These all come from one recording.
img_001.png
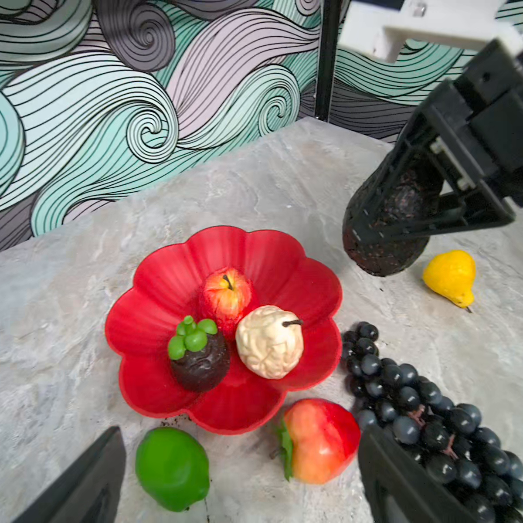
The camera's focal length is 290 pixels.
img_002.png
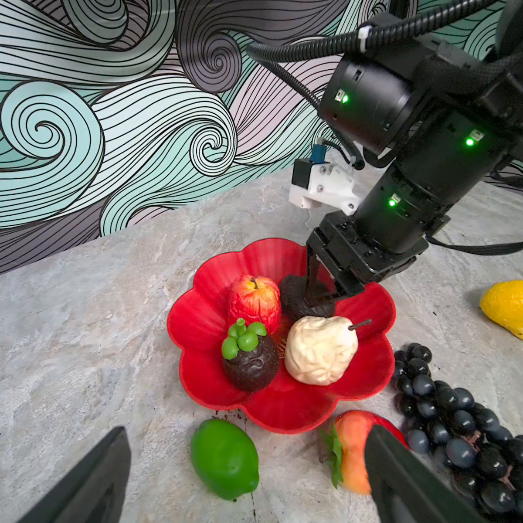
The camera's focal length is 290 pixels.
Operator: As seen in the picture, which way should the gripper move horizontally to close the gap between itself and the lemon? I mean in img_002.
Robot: right
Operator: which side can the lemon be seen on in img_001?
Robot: right
